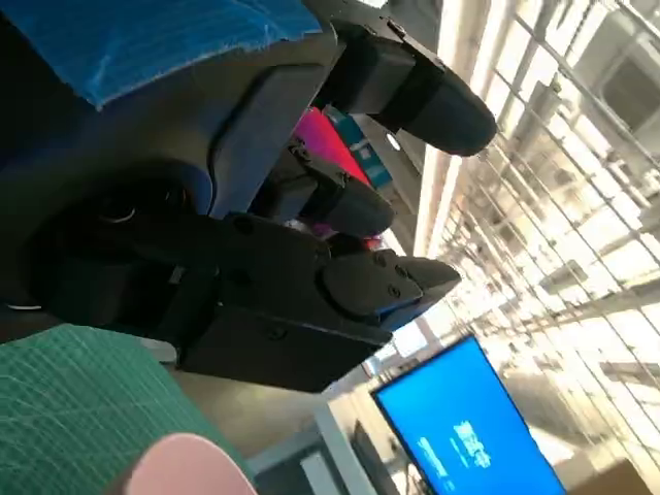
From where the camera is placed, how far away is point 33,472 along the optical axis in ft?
0.896

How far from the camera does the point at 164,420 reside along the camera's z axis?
0.438 meters

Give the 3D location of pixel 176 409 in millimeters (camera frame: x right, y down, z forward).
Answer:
(-178, 188, 472)

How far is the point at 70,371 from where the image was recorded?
35.0 centimetres

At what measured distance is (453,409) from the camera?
109.1 centimetres

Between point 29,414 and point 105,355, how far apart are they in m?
0.113

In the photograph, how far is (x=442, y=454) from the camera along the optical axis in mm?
1096

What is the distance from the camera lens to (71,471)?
0.984 ft

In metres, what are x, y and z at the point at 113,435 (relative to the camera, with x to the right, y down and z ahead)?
(-0.191, 0.165, 0.357)

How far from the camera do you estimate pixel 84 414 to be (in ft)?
1.113

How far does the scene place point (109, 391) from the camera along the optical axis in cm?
38.2

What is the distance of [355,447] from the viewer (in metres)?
1.040

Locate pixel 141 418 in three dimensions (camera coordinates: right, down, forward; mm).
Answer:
(-189, 170, 405)
